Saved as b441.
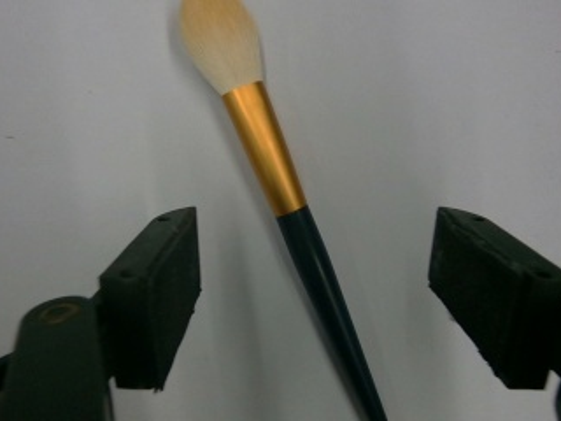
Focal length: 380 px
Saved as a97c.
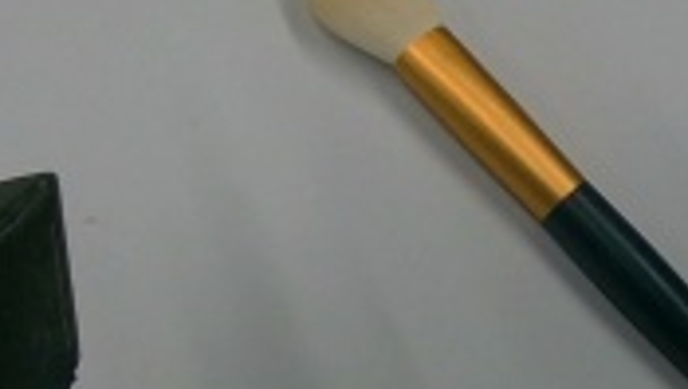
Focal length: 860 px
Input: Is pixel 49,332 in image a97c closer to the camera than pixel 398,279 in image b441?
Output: Yes.
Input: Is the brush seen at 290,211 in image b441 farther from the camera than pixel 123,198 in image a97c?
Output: No.
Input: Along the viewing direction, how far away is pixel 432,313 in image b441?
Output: About 6in.
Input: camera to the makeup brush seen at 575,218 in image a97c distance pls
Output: About 7in.
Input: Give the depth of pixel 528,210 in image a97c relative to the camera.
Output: About 7in.
